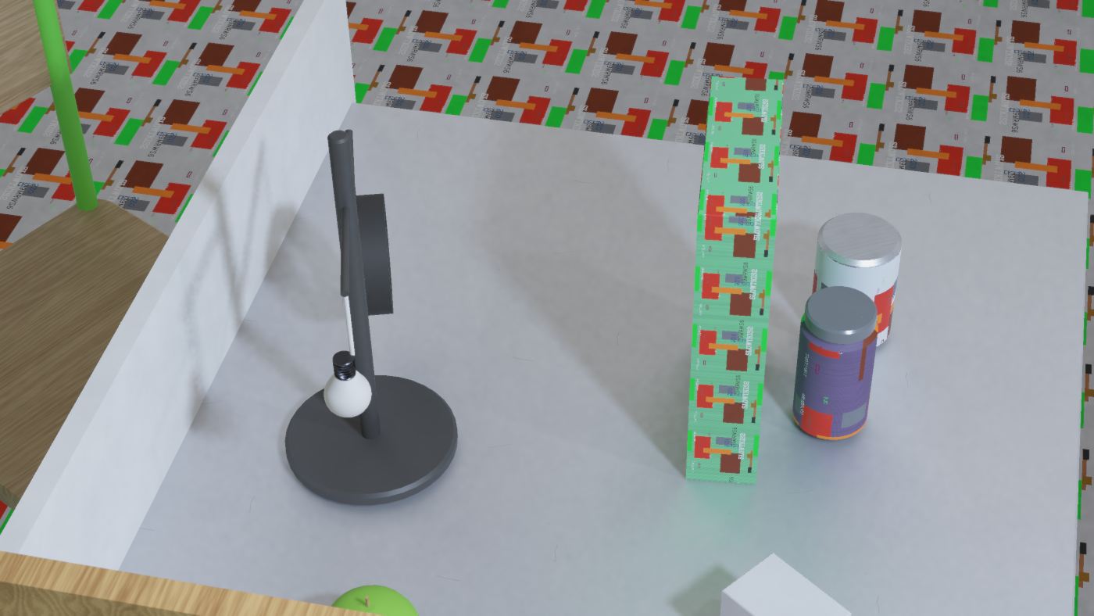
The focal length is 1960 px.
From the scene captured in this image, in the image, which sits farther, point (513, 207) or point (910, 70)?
point (910, 70)

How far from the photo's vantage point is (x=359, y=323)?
1.60m

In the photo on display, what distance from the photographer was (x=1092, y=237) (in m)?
3.32

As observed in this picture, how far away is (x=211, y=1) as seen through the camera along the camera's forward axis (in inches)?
153.58

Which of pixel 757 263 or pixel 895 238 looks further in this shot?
pixel 895 238

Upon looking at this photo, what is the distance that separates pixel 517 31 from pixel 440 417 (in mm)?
2186

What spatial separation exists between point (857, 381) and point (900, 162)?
6.204 ft

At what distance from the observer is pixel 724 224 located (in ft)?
4.85

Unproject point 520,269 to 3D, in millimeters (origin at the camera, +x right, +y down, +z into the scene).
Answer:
(-25, -37, 1876)

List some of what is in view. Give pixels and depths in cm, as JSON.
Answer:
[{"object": "box", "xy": [733, 277], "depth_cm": 151.2}]

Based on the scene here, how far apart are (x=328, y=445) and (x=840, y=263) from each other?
18.56 inches

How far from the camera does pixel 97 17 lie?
12.679 feet

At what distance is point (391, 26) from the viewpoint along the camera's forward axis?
12.541ft

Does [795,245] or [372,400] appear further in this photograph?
[795,245]

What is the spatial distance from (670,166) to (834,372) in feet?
1.37

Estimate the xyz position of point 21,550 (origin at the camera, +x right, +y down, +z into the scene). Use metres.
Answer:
(-0.379, 0.175, 1.416)

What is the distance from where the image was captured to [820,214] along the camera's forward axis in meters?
1.93

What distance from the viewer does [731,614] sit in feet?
4.88
